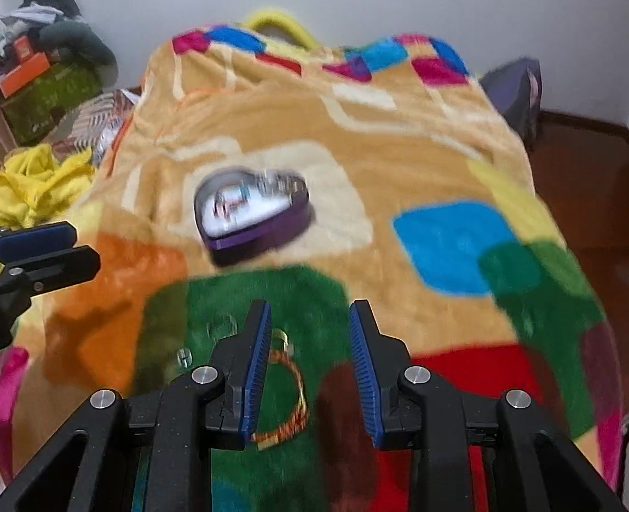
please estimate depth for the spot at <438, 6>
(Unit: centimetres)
107.1
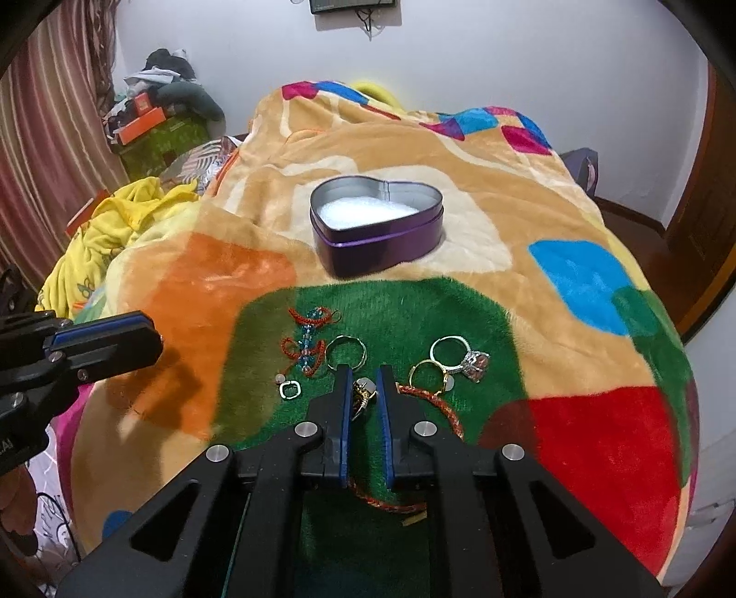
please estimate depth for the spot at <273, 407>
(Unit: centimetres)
12.4
